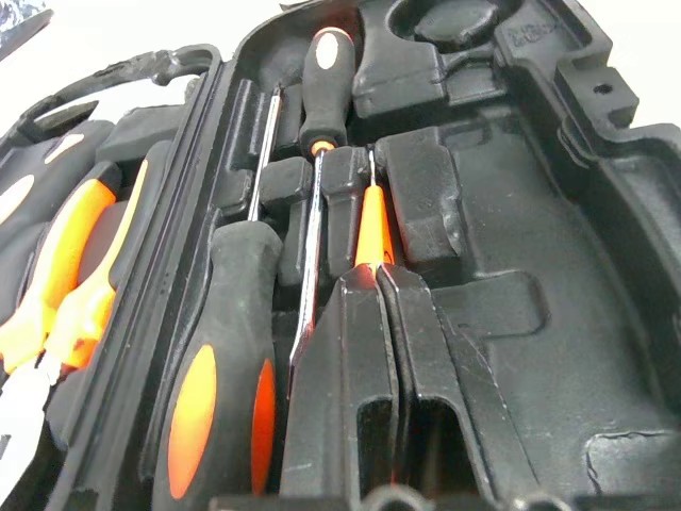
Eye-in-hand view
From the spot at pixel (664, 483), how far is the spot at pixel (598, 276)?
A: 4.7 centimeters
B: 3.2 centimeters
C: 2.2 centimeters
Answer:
A
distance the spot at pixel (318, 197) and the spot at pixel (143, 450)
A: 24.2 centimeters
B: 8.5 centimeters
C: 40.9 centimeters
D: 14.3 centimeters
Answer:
B
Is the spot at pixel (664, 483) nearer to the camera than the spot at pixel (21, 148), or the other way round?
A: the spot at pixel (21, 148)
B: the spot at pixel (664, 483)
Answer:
B
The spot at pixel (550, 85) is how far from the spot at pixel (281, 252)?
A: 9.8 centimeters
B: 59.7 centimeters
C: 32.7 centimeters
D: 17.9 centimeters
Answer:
A
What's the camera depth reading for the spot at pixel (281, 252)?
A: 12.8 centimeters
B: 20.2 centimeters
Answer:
A
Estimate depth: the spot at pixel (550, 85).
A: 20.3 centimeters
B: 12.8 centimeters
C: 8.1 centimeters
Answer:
B
